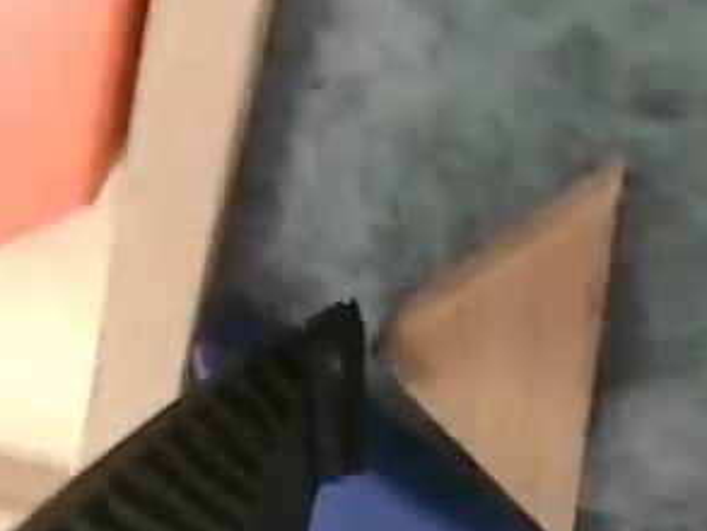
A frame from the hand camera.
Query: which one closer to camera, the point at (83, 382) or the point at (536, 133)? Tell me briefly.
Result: The point at (536, 133).
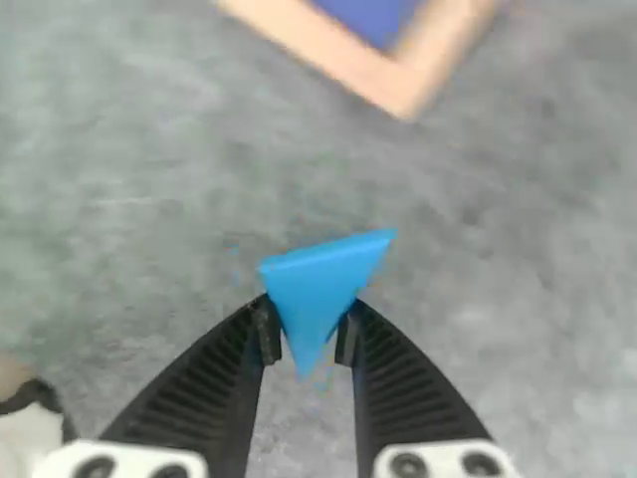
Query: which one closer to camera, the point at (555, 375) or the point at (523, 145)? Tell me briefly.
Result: The point at (523, 145).
